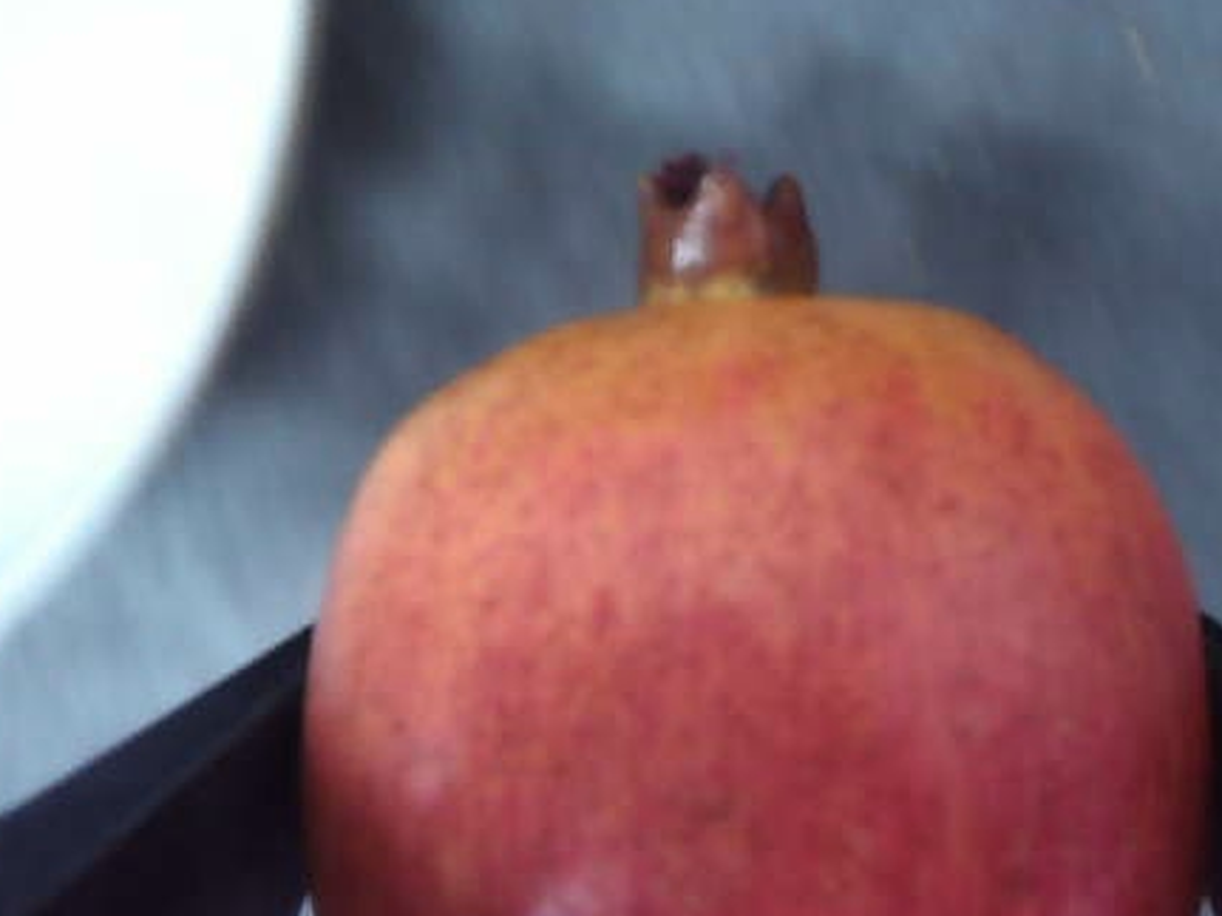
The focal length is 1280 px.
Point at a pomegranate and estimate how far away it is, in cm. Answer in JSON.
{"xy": [758, 684], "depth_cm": 8.0}
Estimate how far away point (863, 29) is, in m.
0.144
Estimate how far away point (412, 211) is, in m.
0.154
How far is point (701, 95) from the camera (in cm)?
14.7
